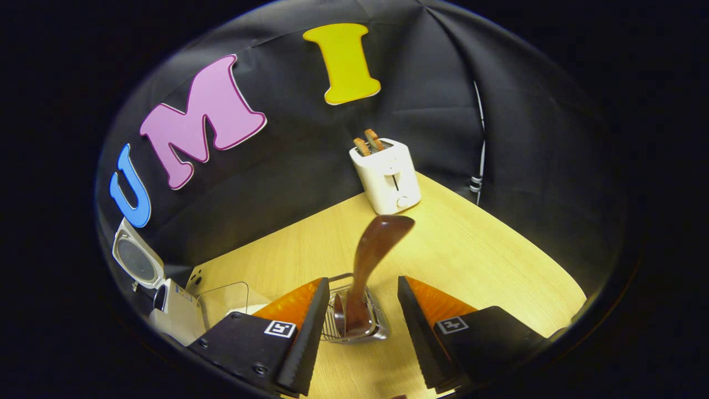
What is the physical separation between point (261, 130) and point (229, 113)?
0.11 metres

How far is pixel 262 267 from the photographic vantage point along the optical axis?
42.3cm

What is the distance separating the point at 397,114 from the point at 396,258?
436mm

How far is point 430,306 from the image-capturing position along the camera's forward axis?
88 millimetres

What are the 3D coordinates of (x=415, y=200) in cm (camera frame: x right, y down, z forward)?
(13.7, -1.0, 39.3)

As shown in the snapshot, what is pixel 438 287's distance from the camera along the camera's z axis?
22.4 cm

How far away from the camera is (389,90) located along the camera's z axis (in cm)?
39.2

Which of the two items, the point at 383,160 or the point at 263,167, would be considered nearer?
the point at 383,160

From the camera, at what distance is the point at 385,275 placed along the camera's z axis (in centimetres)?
28.5

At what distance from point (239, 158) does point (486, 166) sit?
74.1cm

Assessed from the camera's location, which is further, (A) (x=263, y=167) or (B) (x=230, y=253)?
(B) (x=230, y=253)

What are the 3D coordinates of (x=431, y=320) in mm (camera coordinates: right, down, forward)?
(43, 74, 73)

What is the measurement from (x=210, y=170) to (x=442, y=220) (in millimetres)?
589

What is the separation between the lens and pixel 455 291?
20.6 cm

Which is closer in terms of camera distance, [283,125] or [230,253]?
[283,125]

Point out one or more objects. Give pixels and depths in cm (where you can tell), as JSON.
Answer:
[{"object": "white toaster", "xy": [388, 174], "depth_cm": 34.0}, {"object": "wooden spoon", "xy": [370, 260]}, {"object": "rice cooker", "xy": [166, 302]}, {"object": "tabletop", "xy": [498, 266], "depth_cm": 19.9}, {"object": "wire chopstick holder", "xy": [354, 318]}]

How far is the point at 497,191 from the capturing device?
446 millimetres

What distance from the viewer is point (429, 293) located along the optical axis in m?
0.10
